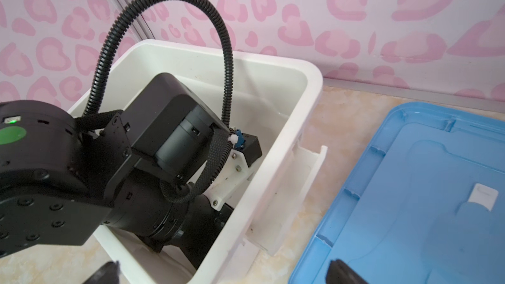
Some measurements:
> If the photo were flipped vertically, which side would the blue lid at (424, 223) be on, right or left?
Right
> With the picture turned half a revolution, where would the blue lid at (424, 223) lie relative to the gripper, right or left?
Left
